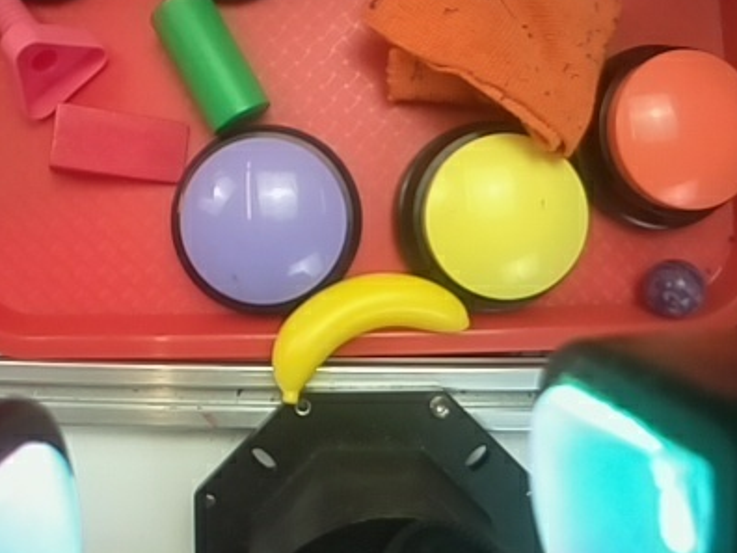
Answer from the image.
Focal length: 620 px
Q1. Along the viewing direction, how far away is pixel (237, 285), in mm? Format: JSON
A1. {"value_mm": 261}

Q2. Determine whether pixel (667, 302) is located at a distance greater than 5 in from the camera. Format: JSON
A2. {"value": true}

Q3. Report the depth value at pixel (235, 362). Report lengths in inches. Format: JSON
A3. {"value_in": 11.4}

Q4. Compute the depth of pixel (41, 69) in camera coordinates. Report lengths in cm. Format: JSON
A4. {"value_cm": 25.6}

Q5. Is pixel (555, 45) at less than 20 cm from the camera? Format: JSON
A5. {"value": false}

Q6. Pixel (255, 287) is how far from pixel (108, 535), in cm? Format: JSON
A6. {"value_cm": 14.9}

